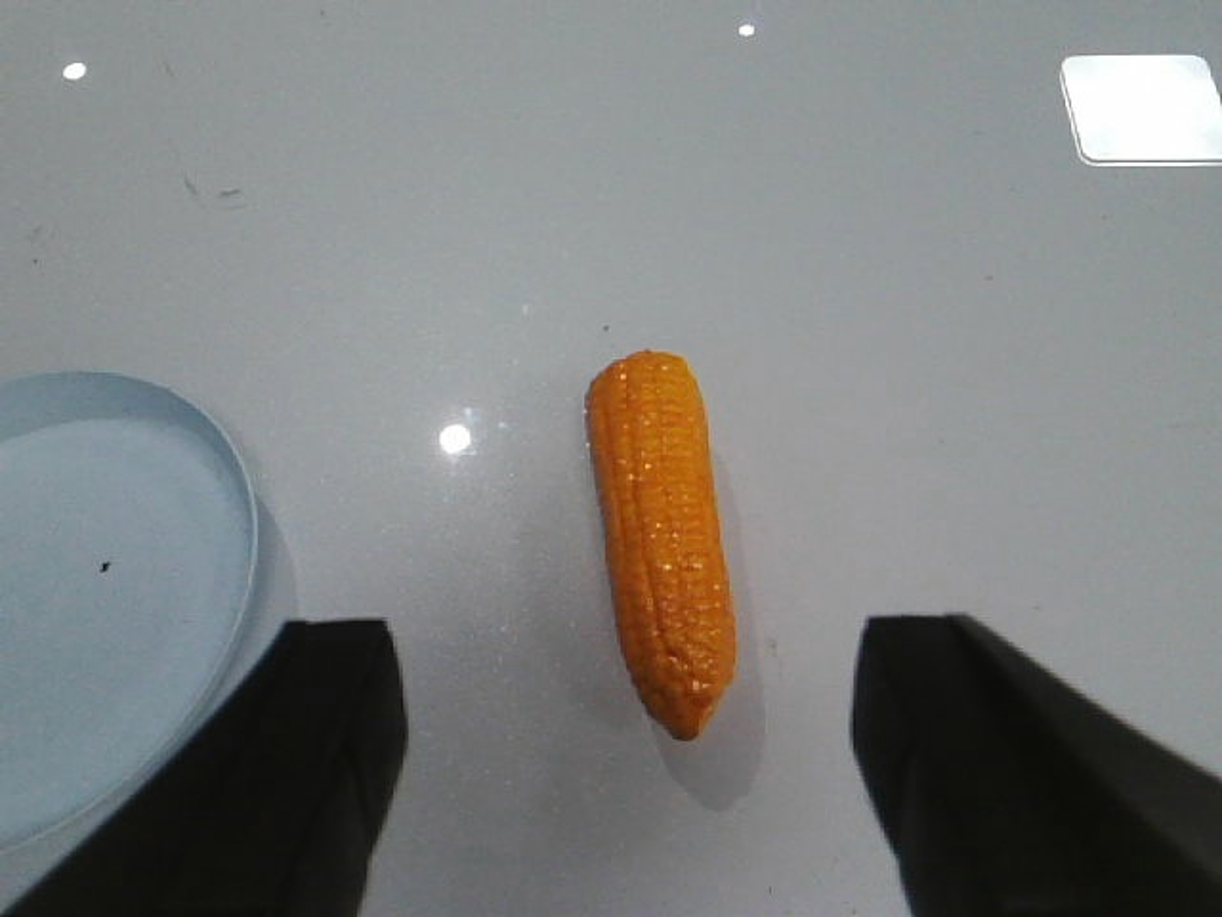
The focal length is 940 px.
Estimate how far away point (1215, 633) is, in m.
0.319
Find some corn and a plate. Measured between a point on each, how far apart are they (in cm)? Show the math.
Corn: pixel (646, 421), depth ≈ 32.2 cm
Plate: pixel (128, 520), depth ≈ 36.6 cm
Offset in the image plane ≈ 20.2 cm
Depth offset = 36.6 − 32.2 = 4.4 cm
Distance = √(offset in the image plane² + depth offset²) = √(20.2² + 4.4²) = 20.7 cm
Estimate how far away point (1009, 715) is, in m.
0.091
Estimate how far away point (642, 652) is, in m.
0.288
